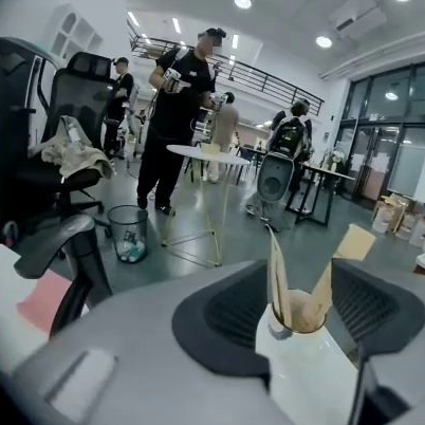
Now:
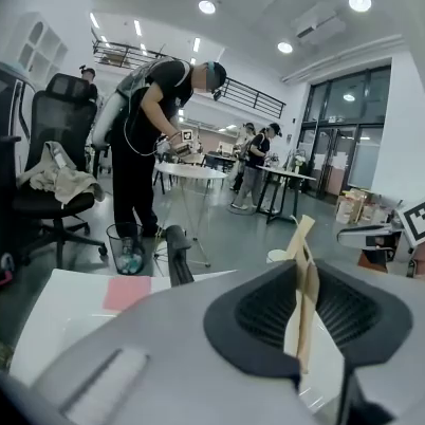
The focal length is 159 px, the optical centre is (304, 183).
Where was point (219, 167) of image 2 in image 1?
[252, 160]
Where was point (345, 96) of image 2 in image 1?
[387, 95]
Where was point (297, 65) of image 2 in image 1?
[337, 60]
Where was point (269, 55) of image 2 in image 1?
[307, 50]
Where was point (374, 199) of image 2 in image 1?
[417, 208]
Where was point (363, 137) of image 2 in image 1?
[406, 140]
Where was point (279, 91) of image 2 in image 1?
[318, 87]
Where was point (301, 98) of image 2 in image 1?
[341, 95]
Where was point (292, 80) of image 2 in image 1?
[331, 77]
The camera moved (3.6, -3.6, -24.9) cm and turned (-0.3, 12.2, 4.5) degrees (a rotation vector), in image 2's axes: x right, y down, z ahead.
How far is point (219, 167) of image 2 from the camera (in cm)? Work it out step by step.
Match in image 1: (252, 160)
Lens distortion: too large to triangulate
Depth by eye ≈ 411.2 cm
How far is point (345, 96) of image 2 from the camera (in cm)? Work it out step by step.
Match in image 1: (387, 95)
Lens distortion: too large to triangulate
Depth by eye ≈ 497.1 cm
